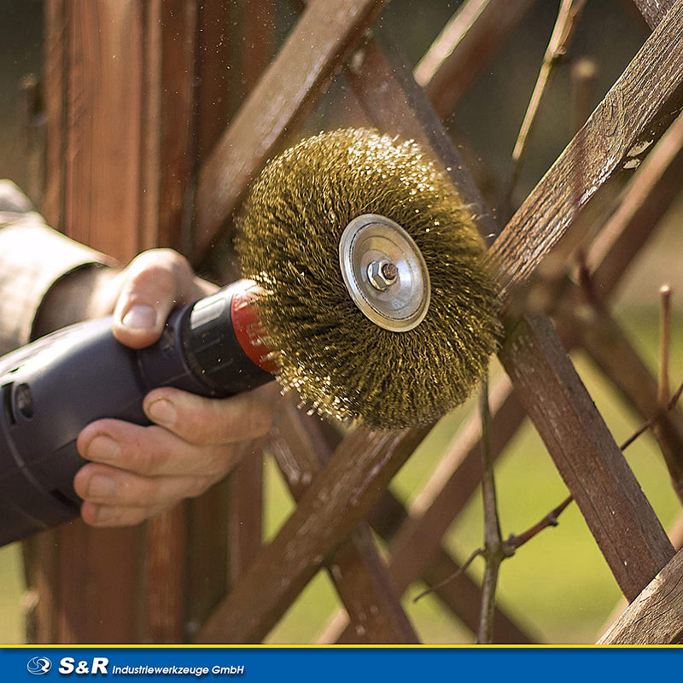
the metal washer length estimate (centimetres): 3.9
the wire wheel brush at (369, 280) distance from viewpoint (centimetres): 41.5
